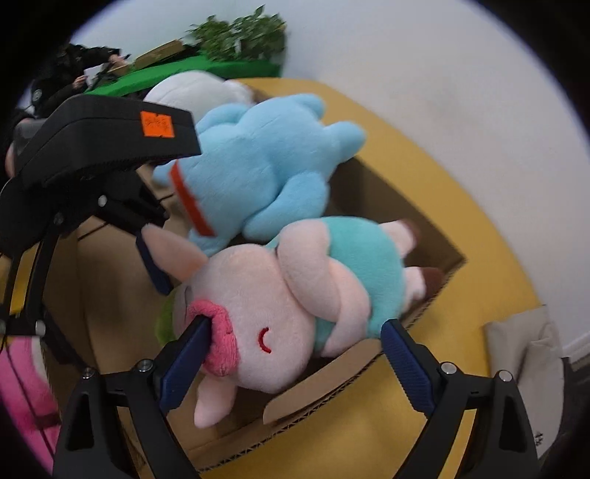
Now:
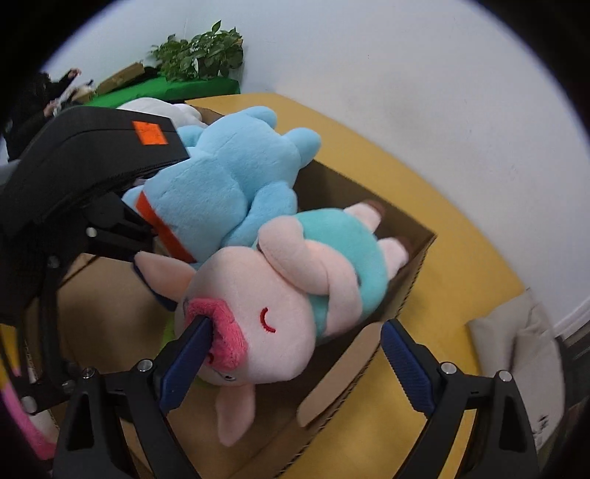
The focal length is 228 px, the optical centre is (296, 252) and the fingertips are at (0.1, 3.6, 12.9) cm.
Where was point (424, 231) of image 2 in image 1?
[455, 253]
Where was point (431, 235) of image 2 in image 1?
[461, 258]
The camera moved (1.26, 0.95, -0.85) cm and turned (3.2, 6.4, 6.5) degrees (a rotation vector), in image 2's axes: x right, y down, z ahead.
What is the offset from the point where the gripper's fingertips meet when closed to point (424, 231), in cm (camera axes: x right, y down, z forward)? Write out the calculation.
Match in image 1: (455, 253)
Lens distortion: too large to triangulate
Depth ≈ 19.8 cm
Right of the camera ≈ 12.6 cm
Down from the camera ≈ -2.1 cm
Offset = (right, down, depth) − fingertips = (12.6, -2.1, 19.8) − (0.1, 3.6, 12.9) = (12.5, -5.7, 6.9) cm
Between the fingers? no
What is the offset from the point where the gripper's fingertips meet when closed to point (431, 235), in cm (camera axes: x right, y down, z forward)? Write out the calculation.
Match in image 1: (461, 258)
Lens distortion: too large to triangulate
Depth ≈ 19.5 cm
Right of the camera ≈ 13.2 cm
Down from the camera ≈ -1.6 cm
Offset = (right, down, depth) − fingertips = (13.2, -1.6, 19.5) − (0.1, 3.6, 12.9) = (13.1, -5.2, 6.6) cm
Between the fingers? no
